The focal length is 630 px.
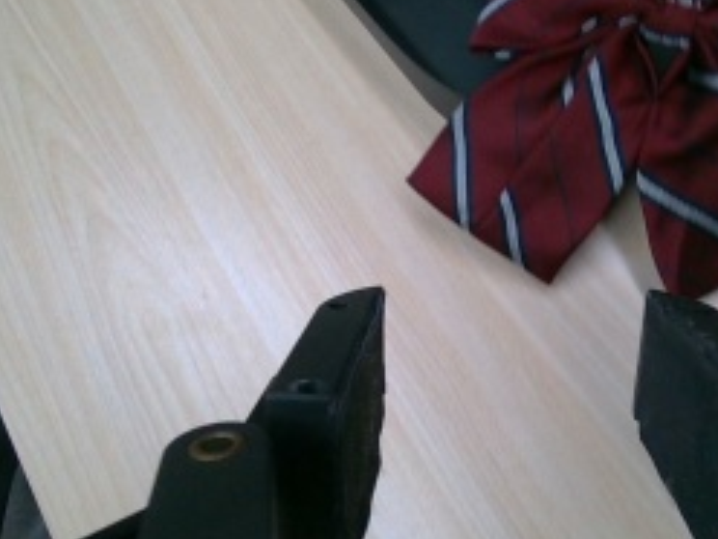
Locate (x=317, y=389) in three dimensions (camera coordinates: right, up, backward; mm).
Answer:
(-5, -14, -75)

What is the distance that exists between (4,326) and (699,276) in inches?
10.70

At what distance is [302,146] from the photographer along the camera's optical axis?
263 mm

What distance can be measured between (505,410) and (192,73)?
19.5 cm

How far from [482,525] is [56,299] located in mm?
193

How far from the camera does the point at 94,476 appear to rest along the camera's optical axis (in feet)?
0.83

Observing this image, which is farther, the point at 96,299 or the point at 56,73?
the point at 56,73

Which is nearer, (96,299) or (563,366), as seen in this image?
(563,366)

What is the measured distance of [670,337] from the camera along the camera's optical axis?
0.08 m

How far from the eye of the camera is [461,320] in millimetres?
225

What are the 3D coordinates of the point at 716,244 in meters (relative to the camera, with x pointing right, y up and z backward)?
(0.116, 0.008, -0.190)

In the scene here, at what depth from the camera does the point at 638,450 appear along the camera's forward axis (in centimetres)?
19.7

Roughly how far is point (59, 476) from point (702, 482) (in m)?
0.25

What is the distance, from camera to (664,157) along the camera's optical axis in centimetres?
18.6

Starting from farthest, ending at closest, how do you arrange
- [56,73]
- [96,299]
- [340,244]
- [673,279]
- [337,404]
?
1. [56,73]
2. [96,299]
3. [340,244]
4. [673,279]
5. [337,404]

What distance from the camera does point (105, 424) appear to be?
0.841 ft

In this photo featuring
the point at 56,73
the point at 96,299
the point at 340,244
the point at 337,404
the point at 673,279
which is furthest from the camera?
the point at 56,73

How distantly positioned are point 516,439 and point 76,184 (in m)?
0.21

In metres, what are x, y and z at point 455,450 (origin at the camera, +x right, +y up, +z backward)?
(0.034, -0.063, -0.214)

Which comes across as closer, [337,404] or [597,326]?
[337,404]

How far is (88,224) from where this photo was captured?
0.28 metres

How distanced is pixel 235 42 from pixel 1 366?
166 mm

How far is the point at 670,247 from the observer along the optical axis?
193 mm
